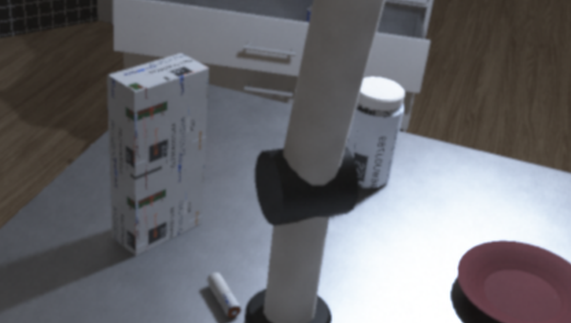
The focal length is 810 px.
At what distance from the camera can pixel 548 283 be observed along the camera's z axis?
812 millimetres

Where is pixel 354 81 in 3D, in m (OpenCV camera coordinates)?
(0.047, -0.054, 0.545)

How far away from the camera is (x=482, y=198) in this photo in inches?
37.24

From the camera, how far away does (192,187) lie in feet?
2.679

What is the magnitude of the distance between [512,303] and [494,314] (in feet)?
0.142

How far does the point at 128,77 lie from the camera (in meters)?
0.725

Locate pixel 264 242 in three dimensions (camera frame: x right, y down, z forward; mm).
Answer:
(-22, 84, 835)

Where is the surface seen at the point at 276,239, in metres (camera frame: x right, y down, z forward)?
(-0.007, 0.062, 0.643)

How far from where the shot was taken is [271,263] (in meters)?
0.662

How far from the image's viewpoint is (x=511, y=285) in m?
0.805

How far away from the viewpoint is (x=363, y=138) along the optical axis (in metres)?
0.901

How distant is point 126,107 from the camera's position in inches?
28.38

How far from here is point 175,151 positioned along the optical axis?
77.4 centimetres
